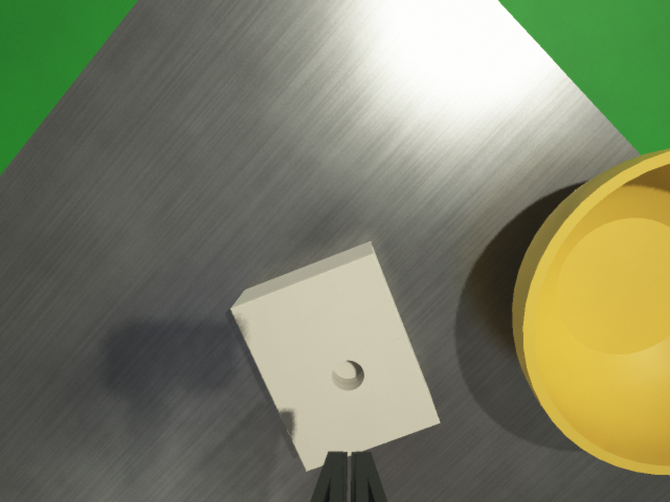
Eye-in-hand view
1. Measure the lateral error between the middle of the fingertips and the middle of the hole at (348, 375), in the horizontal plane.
Around 19 millimeters
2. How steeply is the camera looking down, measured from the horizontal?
Around 78 deg
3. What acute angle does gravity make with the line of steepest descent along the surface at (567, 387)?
Around 38 deg
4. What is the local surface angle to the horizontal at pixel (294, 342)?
Around 0 deg
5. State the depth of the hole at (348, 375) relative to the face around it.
Around 11 millimeters
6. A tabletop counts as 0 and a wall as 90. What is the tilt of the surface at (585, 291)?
Around 0 deg
